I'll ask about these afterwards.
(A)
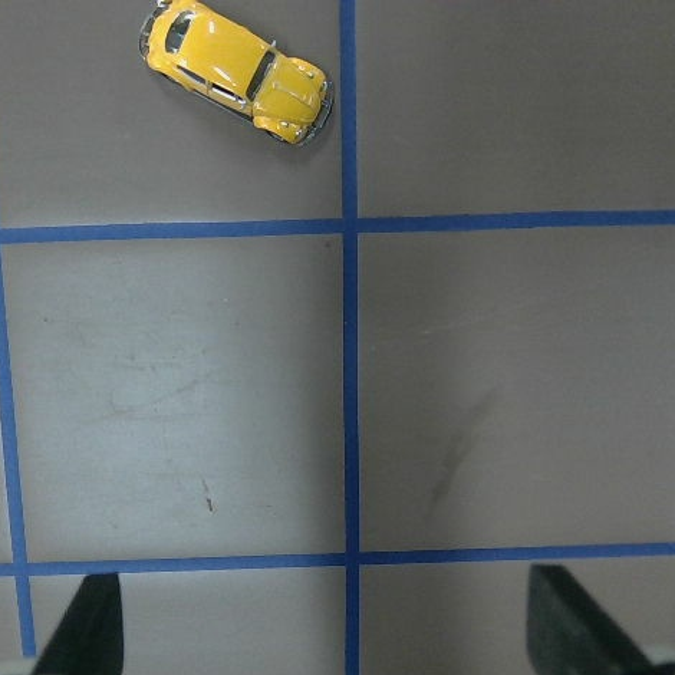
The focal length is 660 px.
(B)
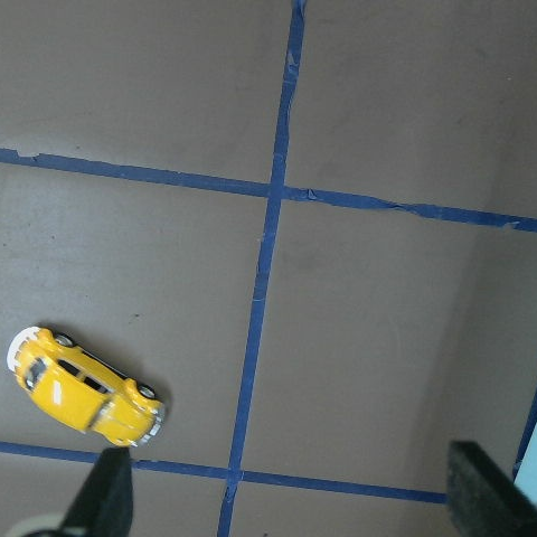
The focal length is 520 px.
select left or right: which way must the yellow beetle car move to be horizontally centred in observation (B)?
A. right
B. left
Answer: A
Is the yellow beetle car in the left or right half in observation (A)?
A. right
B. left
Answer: B
